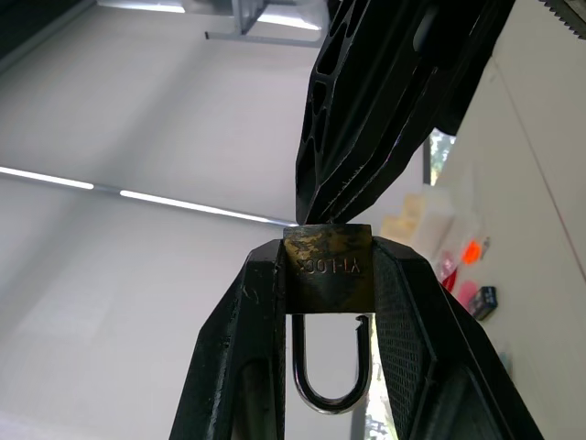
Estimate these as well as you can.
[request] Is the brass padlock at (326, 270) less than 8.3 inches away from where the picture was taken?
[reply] yes
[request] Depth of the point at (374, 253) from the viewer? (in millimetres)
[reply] around 94 millimetres
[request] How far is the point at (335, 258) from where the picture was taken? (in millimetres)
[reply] around 95 millimetres
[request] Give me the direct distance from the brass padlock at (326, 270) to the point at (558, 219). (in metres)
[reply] around 0.338 metres
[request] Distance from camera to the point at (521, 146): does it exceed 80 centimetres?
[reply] no
